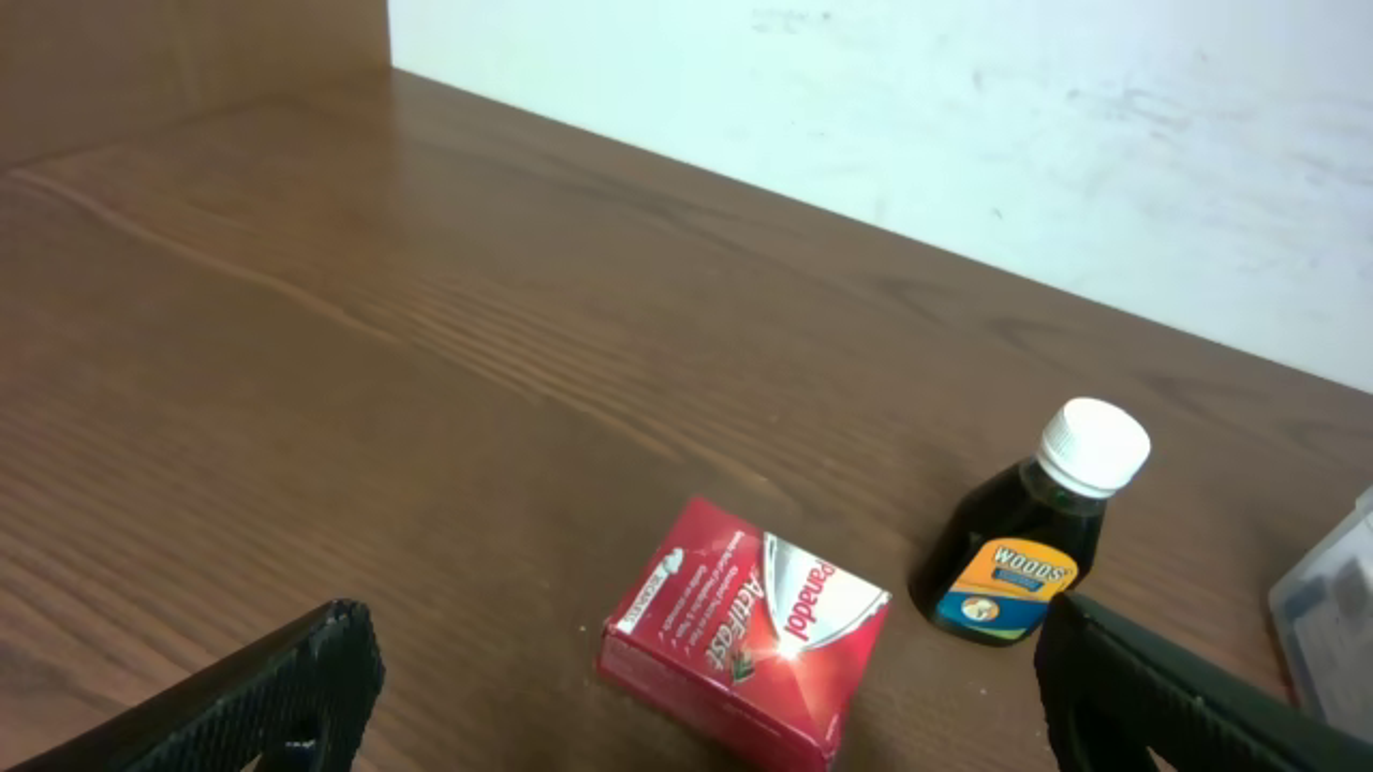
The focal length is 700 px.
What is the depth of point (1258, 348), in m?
0.547
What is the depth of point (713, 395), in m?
0.387
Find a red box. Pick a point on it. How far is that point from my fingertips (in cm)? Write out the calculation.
Where the fingertips would meet: at (685, 634), depth ≈ 9.5 cm
Red box: at (749, 622), depth ≈ 24.3 cm
Forward = object depth - fingertip depth = 24.3 - 9.5 = 14.8 cm
Right of the fingertips ≈ 2.1 cm
Down from the fingertips ≈ 4.8 cm
Total distance = sqrt(forward^2 + right^2 + down^2) = sqrt(14.8^2 + 2.1^2 + 4.8^2) = 15.7 cm
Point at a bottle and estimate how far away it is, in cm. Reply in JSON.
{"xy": [1039, 535], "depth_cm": 25.1}
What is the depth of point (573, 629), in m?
0.264
